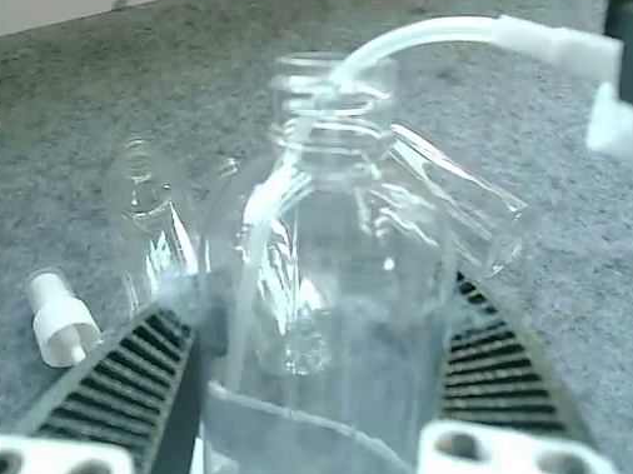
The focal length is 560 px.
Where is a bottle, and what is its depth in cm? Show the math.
Position in the image: (144, 188)
Edge pixels: (113, 230), (189, 215)
Span in pixels = sqrt((189 - 113)^2 + (230 - 215)^2) = 77 px
Actual span ≈ 3.9 cm
Distance from the camera = focal length * actual span / span in pixels = 560 * 3.9 / 77 = 28.4 cm
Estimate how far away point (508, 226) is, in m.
0.290
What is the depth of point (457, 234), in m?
0.285
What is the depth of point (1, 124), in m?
0.346
